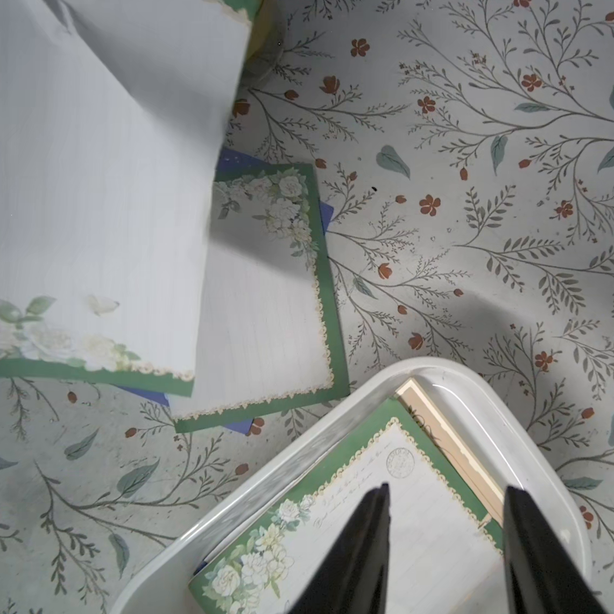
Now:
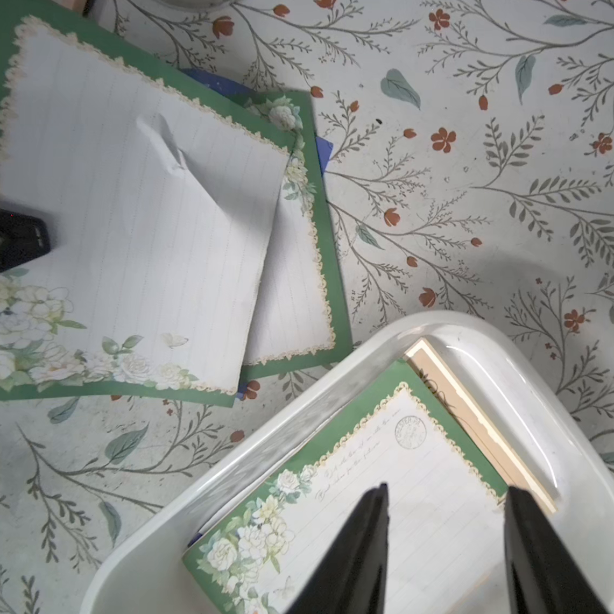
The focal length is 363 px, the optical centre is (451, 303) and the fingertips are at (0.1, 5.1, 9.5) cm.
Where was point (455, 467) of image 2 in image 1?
[440, 494]
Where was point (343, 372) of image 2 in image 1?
[342, 410]
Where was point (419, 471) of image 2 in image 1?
[408, 498]
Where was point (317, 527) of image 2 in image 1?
[315, 552]
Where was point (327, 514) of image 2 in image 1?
[324, 540]
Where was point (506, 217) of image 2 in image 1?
[484, 271]
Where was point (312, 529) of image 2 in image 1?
[310, 555]
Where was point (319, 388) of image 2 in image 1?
[321, 425]
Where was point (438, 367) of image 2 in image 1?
[425, 404]
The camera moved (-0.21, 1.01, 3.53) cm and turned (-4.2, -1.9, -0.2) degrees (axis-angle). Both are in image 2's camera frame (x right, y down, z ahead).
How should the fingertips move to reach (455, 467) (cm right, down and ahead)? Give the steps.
Match in image 1: (440, 494)
Lens distortion: small
Corrected for the turn = (440, 494) rotated by (4.2, 1.9, 0.2) degrees = (452, 461)
Disparity in y = 461 - 467 = -6 px, too small to triangulate
Estimated depth ~ 22.4 cm
Right of the camera ~ 0.3 cm
Down from the camera ~ 9.5 cm
Offset = (right, down, depth) - fingertips = (0.3, 9.5, 22.4) - (0.1, 5.1, 9.5) = (0.2, 4.4, 12.9) cm
If I closed now, would that point be between the fingertips? no
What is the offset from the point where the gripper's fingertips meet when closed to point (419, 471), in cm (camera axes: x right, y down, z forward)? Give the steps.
Match in image 1: (408, 498)
Lens distortion: small
Corrected for the turn = (408, 498) rotated by (4.2, 1.9, 0.2) degrees = (421, 464)
Disparity in y = 464 - 471 = -7 px, too small to triangulate
Estimated depth ~ 22.3 cm
Right of the camera ~ -2.0 cm
Down from the camera ~ 9.6 cm
Offset = (right, down, depth) - fingertips = (-2.0, 9.6, 22.3) - (0.1, 5.1, 9.5) = (-2.1, 4.5, 12.8) cm
If I closed now, would that point be between the fingertips? no
